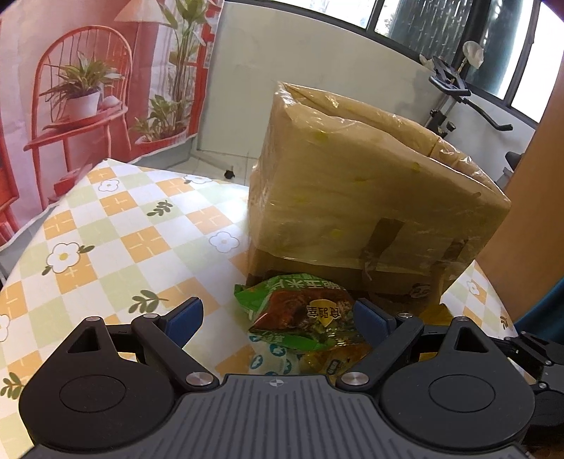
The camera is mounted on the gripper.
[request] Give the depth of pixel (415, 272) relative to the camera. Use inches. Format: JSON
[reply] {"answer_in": 11.5}
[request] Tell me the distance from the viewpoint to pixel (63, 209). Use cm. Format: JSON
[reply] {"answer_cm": 32.7}
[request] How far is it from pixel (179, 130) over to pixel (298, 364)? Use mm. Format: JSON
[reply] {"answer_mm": 1263}
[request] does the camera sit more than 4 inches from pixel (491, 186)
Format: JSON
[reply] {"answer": true}
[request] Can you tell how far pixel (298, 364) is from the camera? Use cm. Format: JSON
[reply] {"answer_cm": 23.6}
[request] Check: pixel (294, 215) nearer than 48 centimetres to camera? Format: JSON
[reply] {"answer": true}
